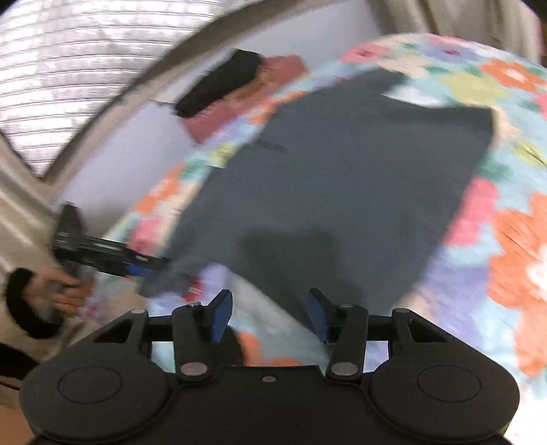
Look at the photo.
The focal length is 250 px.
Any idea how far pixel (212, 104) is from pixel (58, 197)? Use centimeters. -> The distance is about 73.4 centimetres.
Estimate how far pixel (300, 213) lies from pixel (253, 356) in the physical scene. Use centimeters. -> Roughly 18.2 centimetres in a straight line.
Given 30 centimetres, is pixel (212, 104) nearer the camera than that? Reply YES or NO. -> NO
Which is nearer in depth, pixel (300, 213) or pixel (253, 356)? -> Pixel (253, 356) is the nearer one.
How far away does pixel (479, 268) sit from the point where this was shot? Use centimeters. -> Looks like 18.2 centimetres.
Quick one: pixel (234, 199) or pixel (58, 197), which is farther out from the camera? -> Looks like pixel (58, 197).
